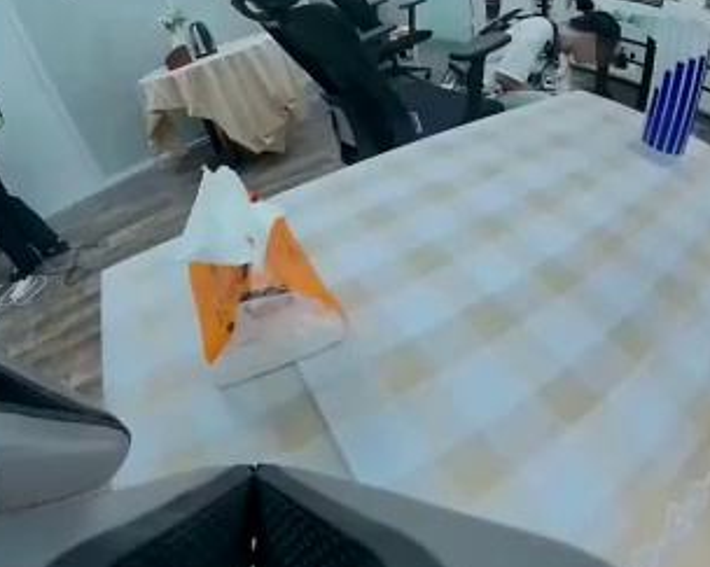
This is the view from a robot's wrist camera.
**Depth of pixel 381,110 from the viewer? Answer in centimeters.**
105.6

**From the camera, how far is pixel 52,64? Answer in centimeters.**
176.8

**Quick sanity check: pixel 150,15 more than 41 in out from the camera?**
Yes.

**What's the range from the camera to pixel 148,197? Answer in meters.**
2.138

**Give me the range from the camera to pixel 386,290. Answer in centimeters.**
26.2

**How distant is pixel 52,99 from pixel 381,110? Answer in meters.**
2.602

